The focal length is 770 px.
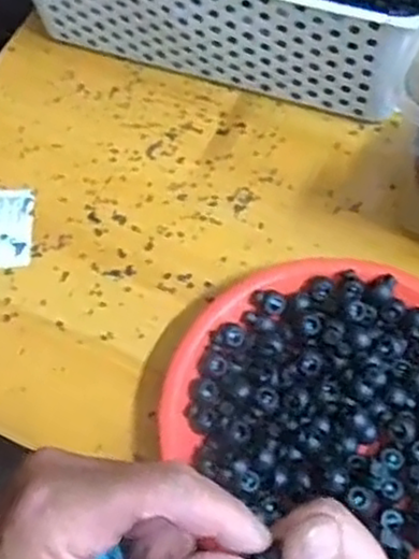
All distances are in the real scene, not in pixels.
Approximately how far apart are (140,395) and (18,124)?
22.6cm

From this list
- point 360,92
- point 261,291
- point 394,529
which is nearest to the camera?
point 394,529

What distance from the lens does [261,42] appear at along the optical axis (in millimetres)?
499

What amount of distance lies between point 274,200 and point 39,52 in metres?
0.221

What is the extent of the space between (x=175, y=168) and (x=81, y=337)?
0.137 metres

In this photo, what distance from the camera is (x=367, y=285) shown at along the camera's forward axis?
17.84 inches

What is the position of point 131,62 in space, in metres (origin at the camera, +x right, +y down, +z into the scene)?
(-0.058, -0.161, 0.570)

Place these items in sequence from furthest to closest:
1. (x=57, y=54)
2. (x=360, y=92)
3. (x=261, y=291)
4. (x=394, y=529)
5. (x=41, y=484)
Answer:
(x=57, y=54), (x=360, y=92), (x=261, y=291), (x=394, y=529), (x=41, y=484)

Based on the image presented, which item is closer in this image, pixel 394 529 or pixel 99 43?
pixel 394 529

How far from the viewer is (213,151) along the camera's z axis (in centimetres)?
53.7

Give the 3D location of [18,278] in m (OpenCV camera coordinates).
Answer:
(-0.124, 0.000, 0.498)

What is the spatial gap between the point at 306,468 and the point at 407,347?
91mm

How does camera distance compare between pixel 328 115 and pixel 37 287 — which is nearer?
pixel 37 287

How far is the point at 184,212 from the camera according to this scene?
516 millimetres

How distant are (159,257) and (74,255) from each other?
0.056m

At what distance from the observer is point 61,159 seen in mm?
536

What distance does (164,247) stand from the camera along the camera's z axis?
505 millimetres

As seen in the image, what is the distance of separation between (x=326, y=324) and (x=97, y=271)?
0.502ft

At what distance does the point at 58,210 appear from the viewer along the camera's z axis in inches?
20.43

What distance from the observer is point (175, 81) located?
1.839 ft

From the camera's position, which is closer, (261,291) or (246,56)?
(261,291)

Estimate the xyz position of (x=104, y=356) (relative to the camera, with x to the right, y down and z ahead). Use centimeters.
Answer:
(-6.5, 4.7, 47.2)

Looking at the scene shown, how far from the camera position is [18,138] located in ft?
1.798
